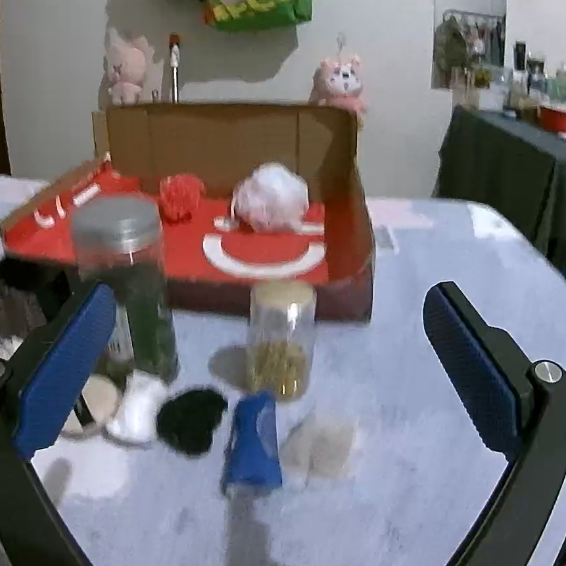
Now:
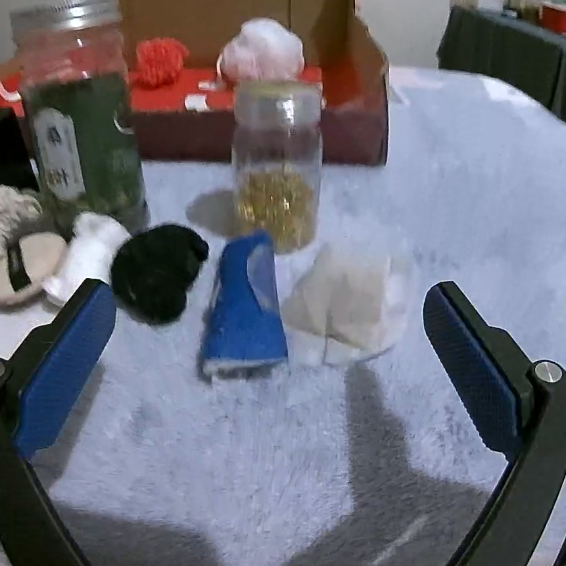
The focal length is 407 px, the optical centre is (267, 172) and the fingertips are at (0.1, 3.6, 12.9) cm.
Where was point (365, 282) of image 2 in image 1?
[338, 436]
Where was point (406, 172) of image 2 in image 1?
[386, 329]
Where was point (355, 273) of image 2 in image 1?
[332, 429]
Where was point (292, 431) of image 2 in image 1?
[284, 528]
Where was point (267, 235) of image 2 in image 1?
[271, 395]
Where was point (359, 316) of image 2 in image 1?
[332, 459]
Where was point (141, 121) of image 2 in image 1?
[172, 285]
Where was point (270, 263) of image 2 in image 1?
[273, 421]
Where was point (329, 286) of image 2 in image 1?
[312, 439]
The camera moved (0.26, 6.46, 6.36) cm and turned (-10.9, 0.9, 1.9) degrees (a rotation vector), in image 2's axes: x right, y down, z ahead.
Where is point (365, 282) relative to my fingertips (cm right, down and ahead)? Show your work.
Same point in image 1: (338, 436)
Lens distortion: too large to triangulate
Depth ≈ 15.4 cm
Right of the camera ≈ 3.9 cm
Down from the camera ≈ 4.4 cm
Offset = (right, down, depth) − fingertips = (3.9, 4.4, 15.4) − (0.1, 3.6, 12.9) = (3.8, 0.8, 2.5) cm
Between the fingers? no
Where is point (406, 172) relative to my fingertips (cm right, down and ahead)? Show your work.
Same point in image 1: (386, 329)
Lens distortion: too large to triangulate
Depth ≈ 26.2 cm
Right of the camera ≈ 9.4 cm
Down from the camera ≈ 0.0 cm
Offset = (right, down, depth) − fingertips = (9.4, 0.0, 26.2) − (0.1, 3.6, 12.9) = (9.3, -3.6, 13.3) cm
Between the fingers? no
